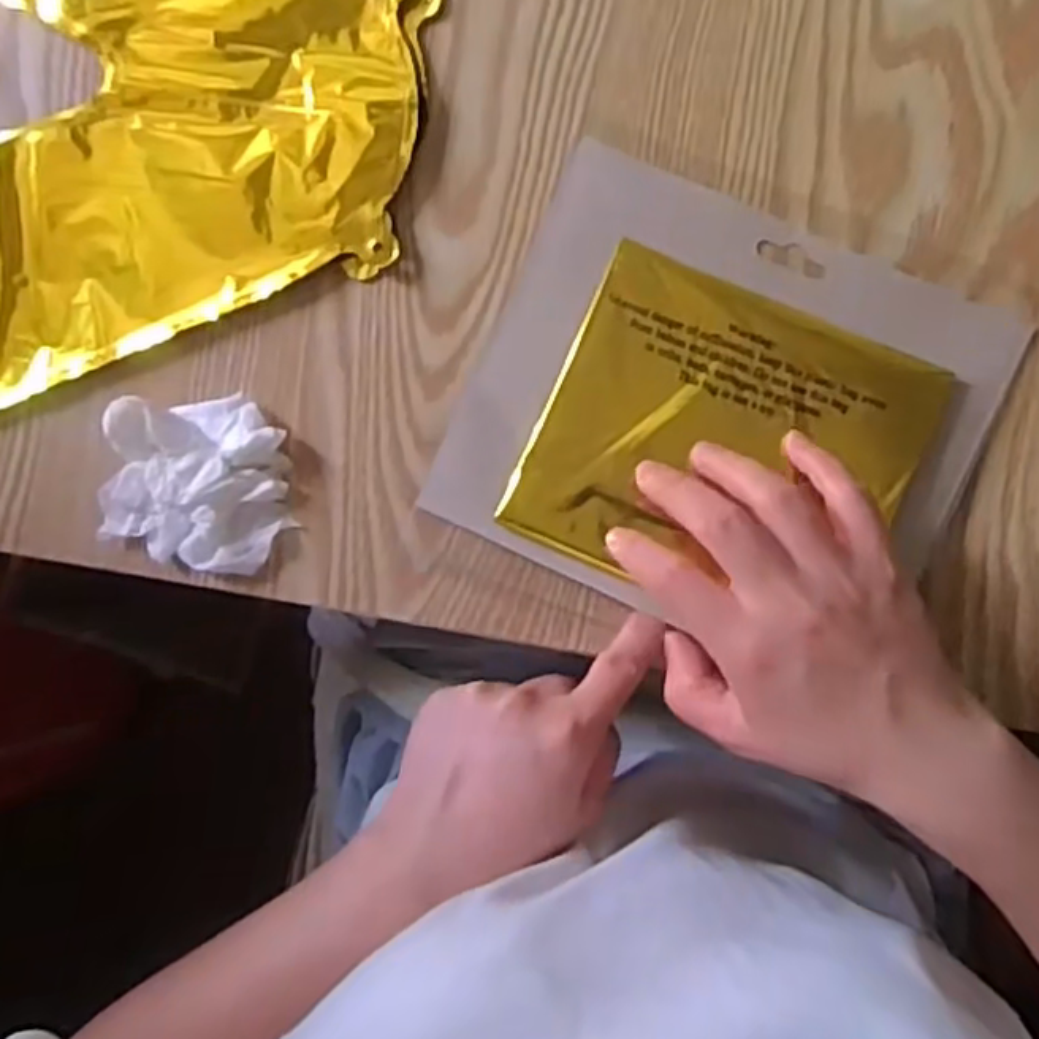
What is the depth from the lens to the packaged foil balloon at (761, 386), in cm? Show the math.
Edges: (498, 316), (948, 518)
True size across the line of sight ~ 19.7 cm
Size in pixels = sqrt((948 - 498)**2 + (518 - 316)**2) = 493 px
Focal length ~ 990 px
Distance = focal length * true size / size in pixels = 990 * 19.7 / 493 = 39.6 cm
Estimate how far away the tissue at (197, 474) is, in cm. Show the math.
Edges: (99, 490), (290, 489)
True size across the line of sight ~ 7.8 cm
Size in pixels = sqrt((290 - 99)**2 + (490 - 489)**2) = 191 px
Distance = focal length * true size / size in pixels = 990 * 7.8 / 191 = 40.4 cm
